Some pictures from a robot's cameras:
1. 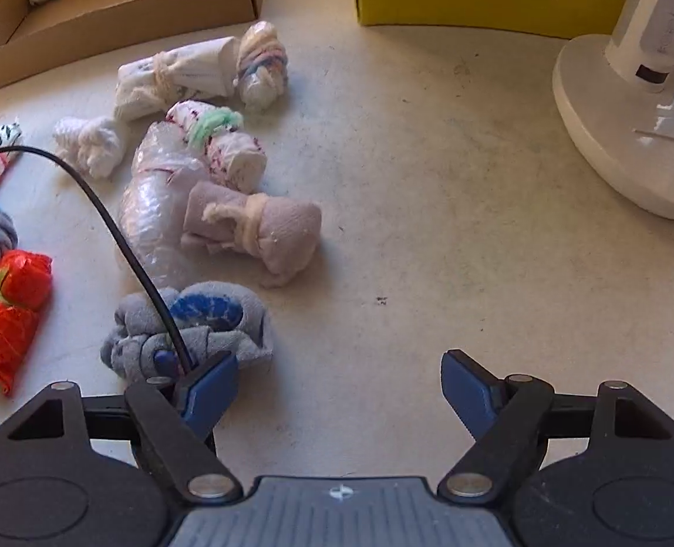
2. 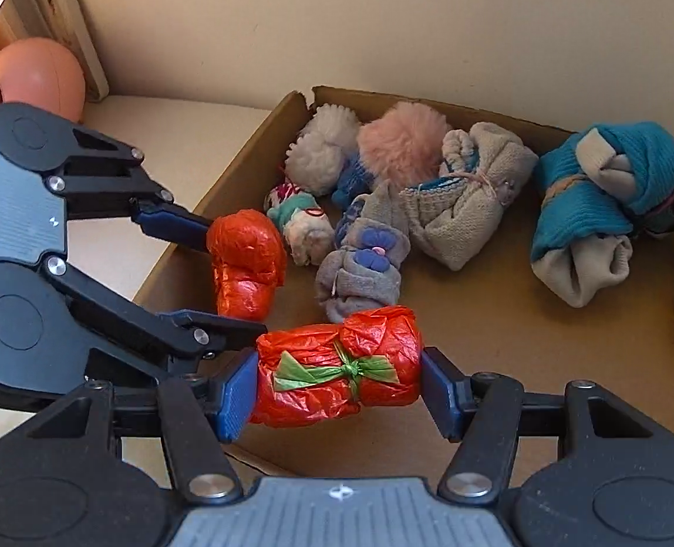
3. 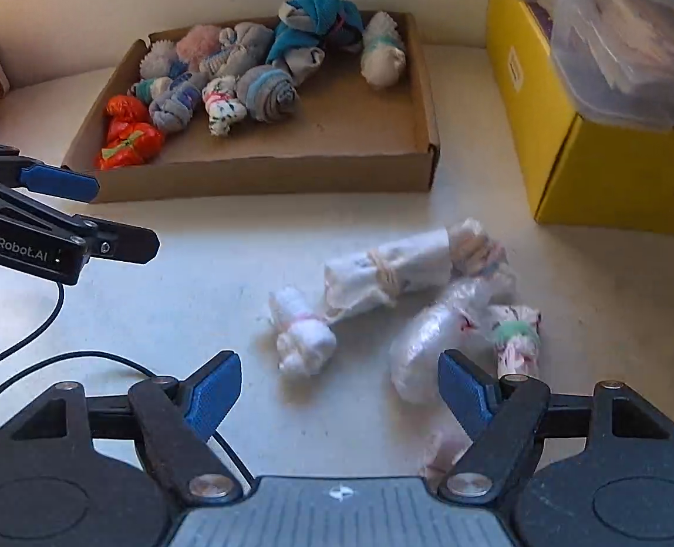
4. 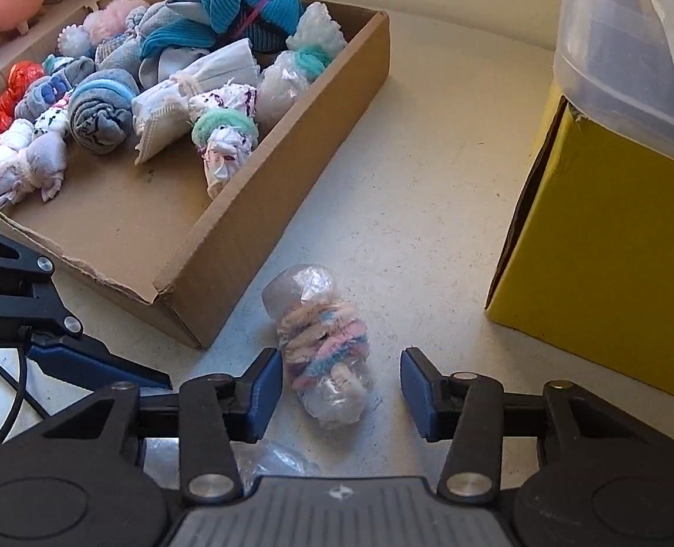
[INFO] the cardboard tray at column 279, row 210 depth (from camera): 0.193 m
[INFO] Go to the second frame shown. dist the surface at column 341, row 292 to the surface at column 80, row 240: 0.218 m
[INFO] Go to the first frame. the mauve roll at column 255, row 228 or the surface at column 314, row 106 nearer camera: The mauve roll at column 255, row 228
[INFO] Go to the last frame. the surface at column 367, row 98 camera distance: 0.247 m
